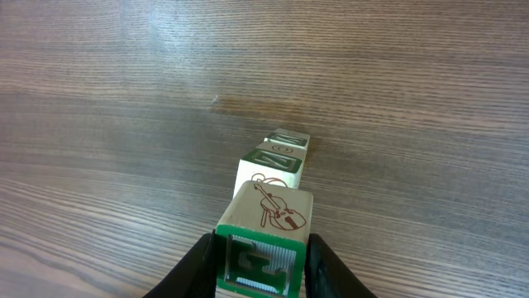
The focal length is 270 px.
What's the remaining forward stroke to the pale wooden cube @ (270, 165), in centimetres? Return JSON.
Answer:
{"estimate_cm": 5.1}
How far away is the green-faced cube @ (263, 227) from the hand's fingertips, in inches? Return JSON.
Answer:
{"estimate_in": 0.5}
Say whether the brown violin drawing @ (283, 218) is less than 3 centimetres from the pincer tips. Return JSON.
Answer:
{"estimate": true}
